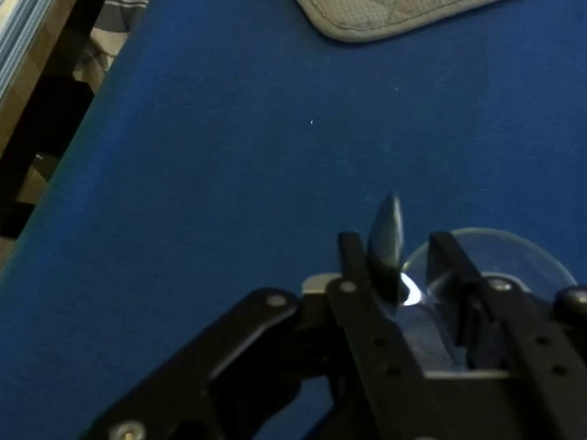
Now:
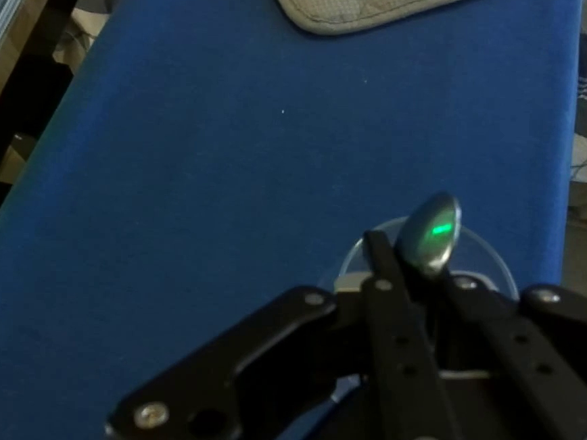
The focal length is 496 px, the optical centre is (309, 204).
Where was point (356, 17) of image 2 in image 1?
[383, 24]
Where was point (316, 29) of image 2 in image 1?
[343, 37]
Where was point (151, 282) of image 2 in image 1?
[180, 303]
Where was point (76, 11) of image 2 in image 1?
[95, 31]
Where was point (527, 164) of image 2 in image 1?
[571, 171]
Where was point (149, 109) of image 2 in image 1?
[174, 123]
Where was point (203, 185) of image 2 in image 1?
[232, 200]
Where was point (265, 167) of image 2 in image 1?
[295, 181]
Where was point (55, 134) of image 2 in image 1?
[79, 151]
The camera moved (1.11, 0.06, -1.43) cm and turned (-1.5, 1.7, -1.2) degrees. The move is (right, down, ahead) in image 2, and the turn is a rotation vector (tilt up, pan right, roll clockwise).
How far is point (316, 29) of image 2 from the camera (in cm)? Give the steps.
Same point in image 1: (343, 37)
Lens distortion: small
With the camera's turn undone = (343, 37) rotated by (1.5, -1.7, 1.2) degrees = (332, 23)
Shift in x = 332 − 316 = 16 px
Pixels from centre = 332 − 309 = 23 px
Depth = (focal length × move right − pixels from centre × move ahead) / shift = (496 × 1.11 − 23 × (-1.43)) / 16 = (550.56 − (-32.89)) / 16 = 583.45 / 16 = 36.5 cm
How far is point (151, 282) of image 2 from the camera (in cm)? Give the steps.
Same point in image 1: (180, 303)
Lens distortion: small
With the camera's turn undone = (180, 303) rotated by (1.5, -1.7, 1.2) degrees = (163, 287)
Shift in x = 163 − 151 = 12 px
Pixels from centre = 163 − 309 = -146 px
Depth = (focal length × move right − pixels from centre × move ahead) / shift = (496 × 1.11 − (-146) × (-1.43)) / 12 = (550.56 − 208.78) / 12 = 341.78 / 12 = 28.5 cm
